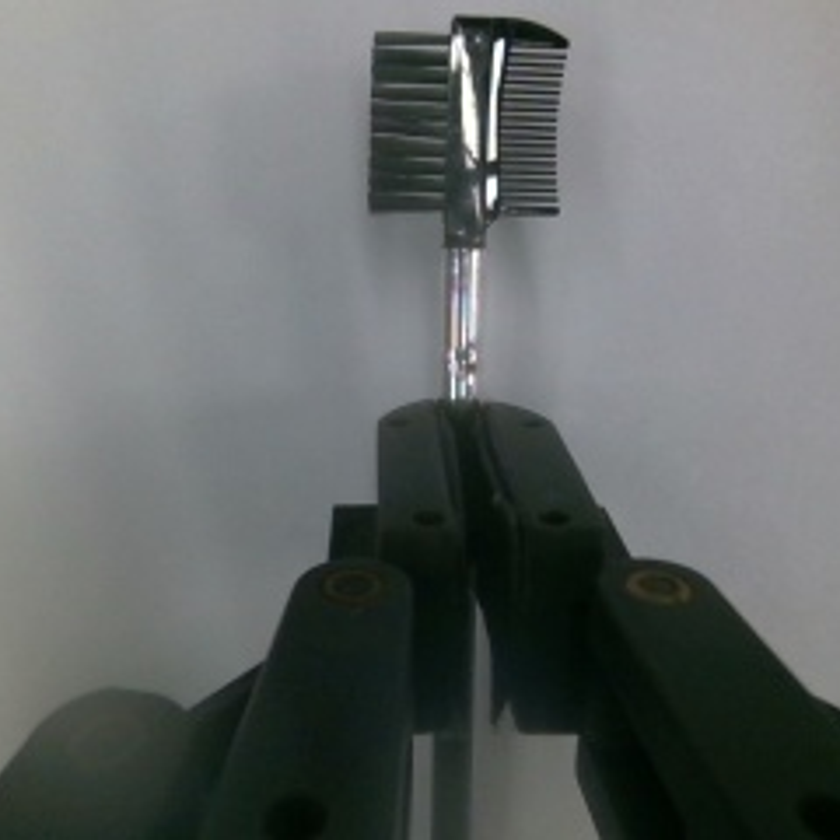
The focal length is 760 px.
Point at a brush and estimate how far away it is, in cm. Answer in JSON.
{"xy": [467, 85], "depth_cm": 8.6}
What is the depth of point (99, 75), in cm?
12.0
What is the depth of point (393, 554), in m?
0.072
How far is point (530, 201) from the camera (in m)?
0.090
